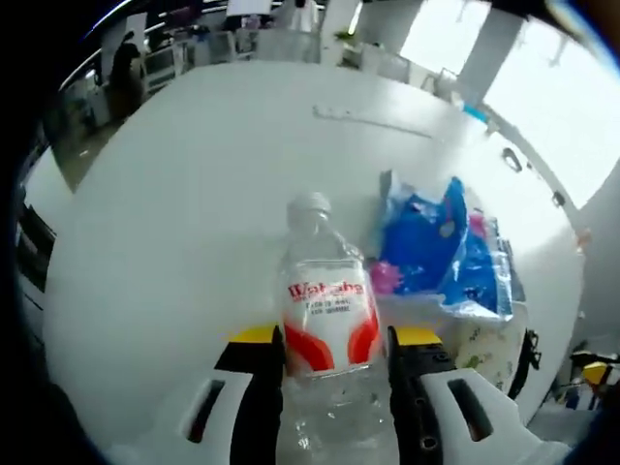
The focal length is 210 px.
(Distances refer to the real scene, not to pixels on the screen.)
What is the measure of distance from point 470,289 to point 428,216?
7.9cm

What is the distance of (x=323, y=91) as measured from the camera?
396mm

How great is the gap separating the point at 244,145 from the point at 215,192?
0.086 metres

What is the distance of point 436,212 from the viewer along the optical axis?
168 mm

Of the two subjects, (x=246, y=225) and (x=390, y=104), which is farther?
(x=390, y=104)

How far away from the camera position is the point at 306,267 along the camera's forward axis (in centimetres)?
9.4

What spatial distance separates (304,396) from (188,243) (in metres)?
0.147

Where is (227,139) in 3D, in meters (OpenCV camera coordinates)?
(-0.138, -0.133, 0.229)

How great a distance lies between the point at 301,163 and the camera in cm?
22.7

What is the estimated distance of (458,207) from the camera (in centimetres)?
14.4

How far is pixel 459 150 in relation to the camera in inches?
15.71

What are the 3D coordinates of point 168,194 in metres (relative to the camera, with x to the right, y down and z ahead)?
(-0.172, -0.047, 0.166)

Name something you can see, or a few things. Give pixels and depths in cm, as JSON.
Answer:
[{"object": "bottle", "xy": [327, 329], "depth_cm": 8.1}]

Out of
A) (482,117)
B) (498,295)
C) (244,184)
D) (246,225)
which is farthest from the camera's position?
(482,117)

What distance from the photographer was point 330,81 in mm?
466

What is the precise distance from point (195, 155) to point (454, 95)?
1.830 meters

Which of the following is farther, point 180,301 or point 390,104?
point 390,104

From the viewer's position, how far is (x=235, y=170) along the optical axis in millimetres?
201
